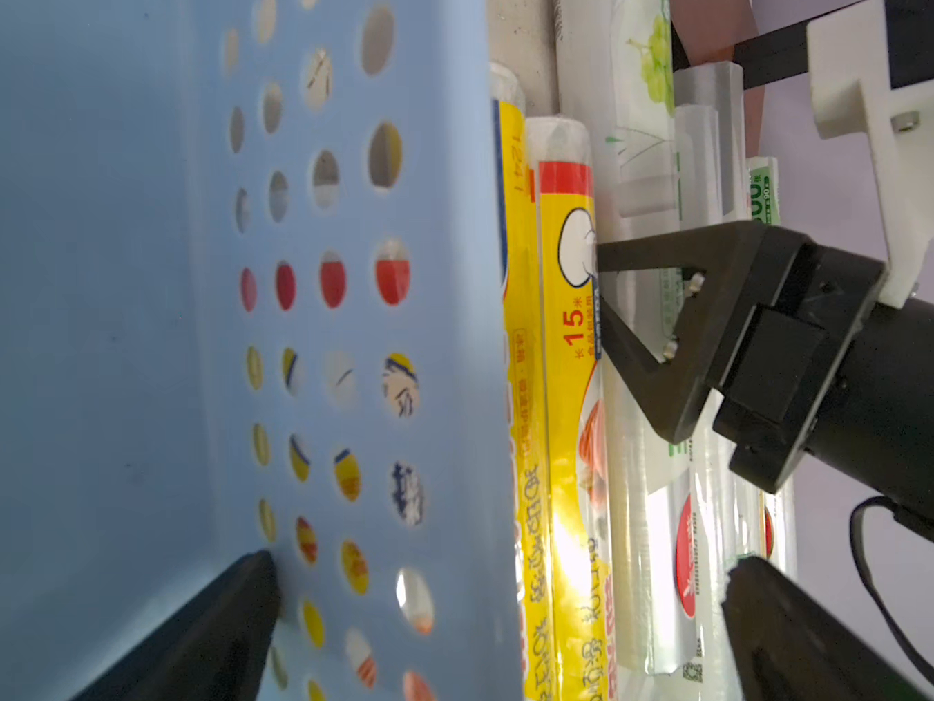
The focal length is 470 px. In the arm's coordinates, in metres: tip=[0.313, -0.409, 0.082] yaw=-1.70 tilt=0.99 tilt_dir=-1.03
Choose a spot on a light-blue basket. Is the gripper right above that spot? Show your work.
Light-blue basket: pixel (65, 482)
Spot straight below the gripper: (346, 516)
Gap right in the picture ≈ -0.061 m
Gap up in the picture ≈ 0.021 m
Picture right, in the arm's axes = (cos(yaw), sin(yaw)) = (cos(-1.70), sin(-1.70)) = (-0.129, -0.992)
Picture up, in the arm's axes = (-sin(yaw), cos(yaw)) = (0.992, -0.129)
Move = gap right · picture right + gap up · picture up = -0.061 · (-0.129, -0.992) + 0.021 · (0.992, -0.129) = (0.029, 0.058) m
New position = tip + move = (0.313, -0.409) + (0.029, 0.058) = (0.342, -0.351) m
Distance to move = √(0.029² + 0.058²) = 0.065 m
Lined up (within 0.02 m)? 0.065 ≥ 0.02, so no
